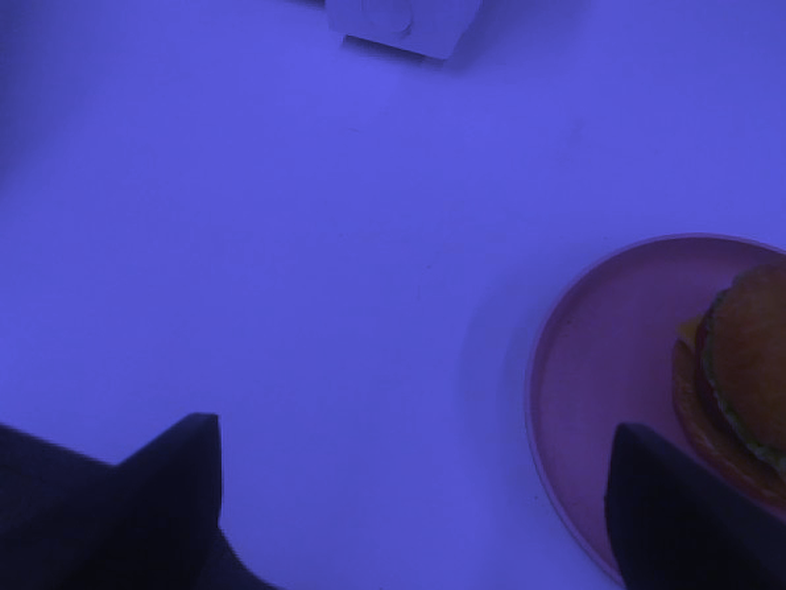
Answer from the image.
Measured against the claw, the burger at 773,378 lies right.
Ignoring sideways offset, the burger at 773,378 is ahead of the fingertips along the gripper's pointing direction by 139 millimeters.
